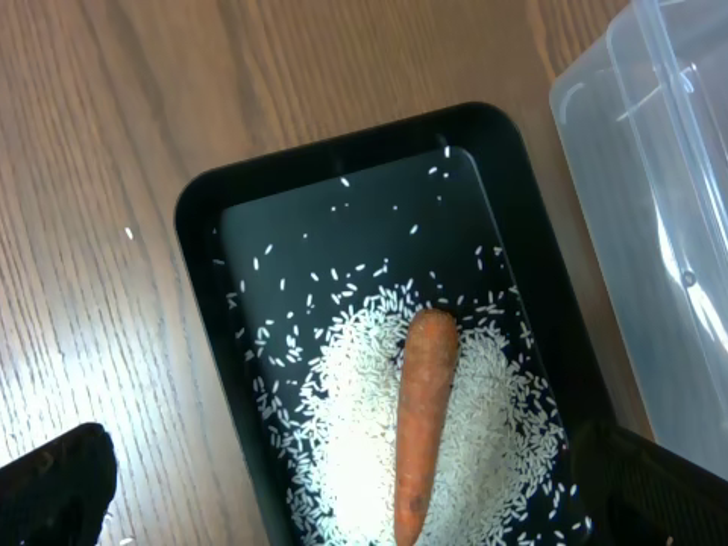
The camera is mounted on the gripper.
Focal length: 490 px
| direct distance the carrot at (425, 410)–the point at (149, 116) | 224 mm. |
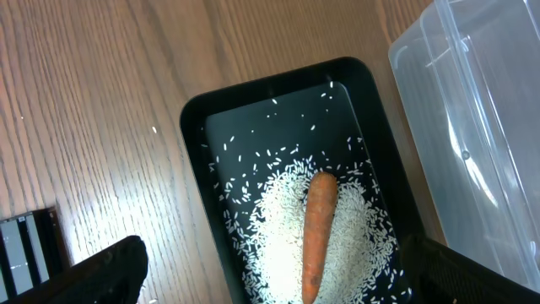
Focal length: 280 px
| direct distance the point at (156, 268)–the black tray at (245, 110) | 176 mm. |
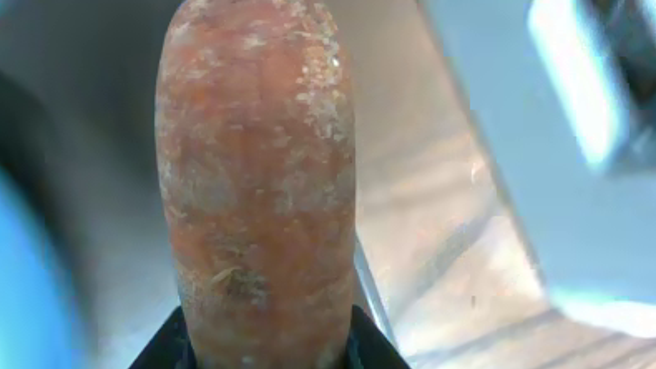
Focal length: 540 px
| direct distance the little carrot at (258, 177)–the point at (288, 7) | 20 mm. |
